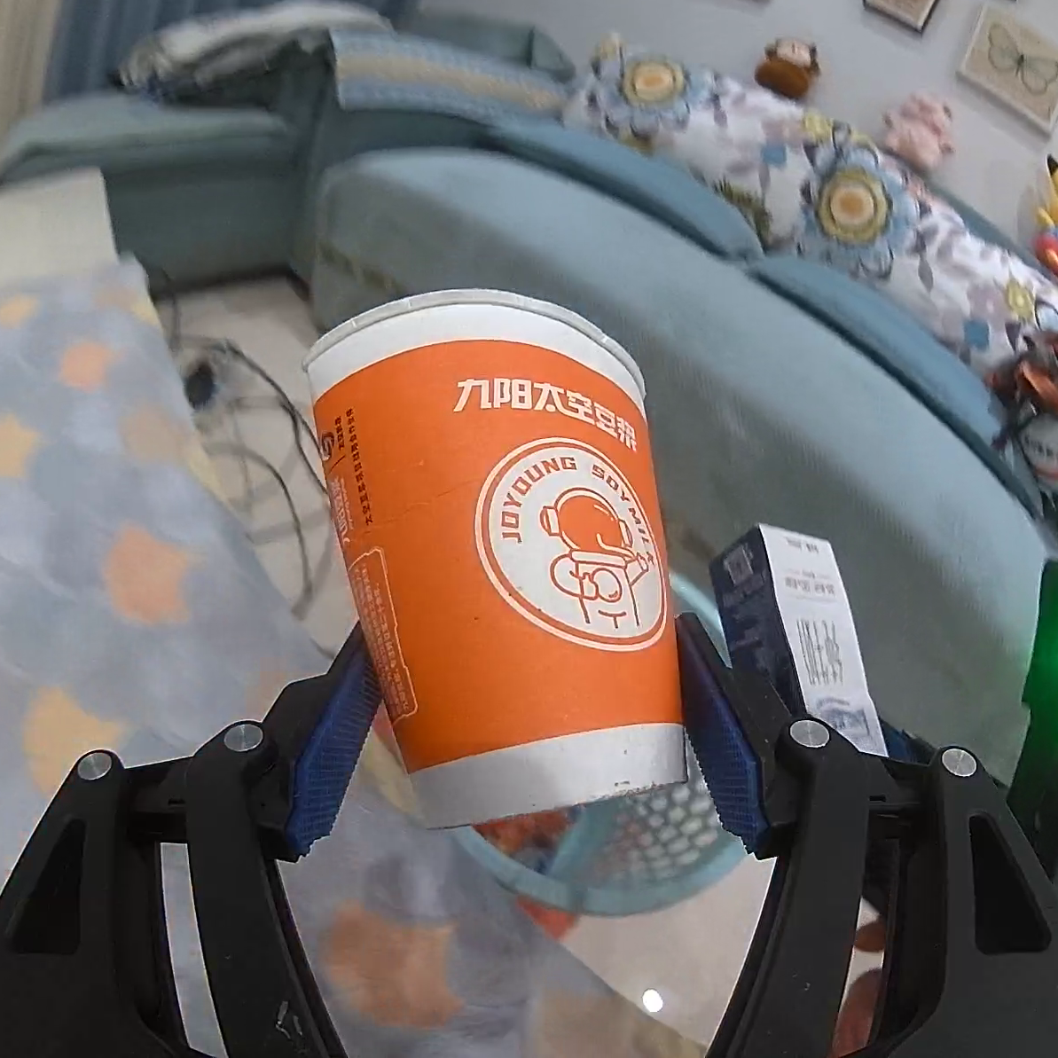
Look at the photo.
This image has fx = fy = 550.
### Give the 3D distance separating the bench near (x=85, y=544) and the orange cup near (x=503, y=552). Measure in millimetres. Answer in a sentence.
That's roughly 236 mm.

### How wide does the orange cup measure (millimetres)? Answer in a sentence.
I'd estimate 65 mm.

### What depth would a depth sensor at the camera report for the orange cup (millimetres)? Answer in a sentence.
I'd say 94 mm.

